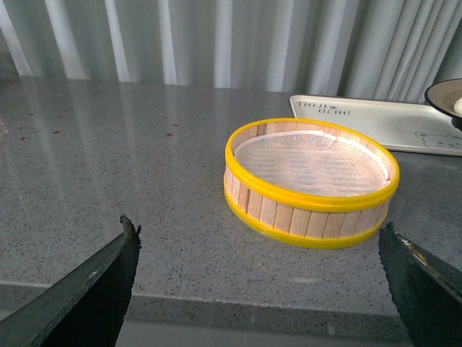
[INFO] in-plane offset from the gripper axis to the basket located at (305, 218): 2.7 inches right and 4.5 inches down
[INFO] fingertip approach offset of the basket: 6.2 inches
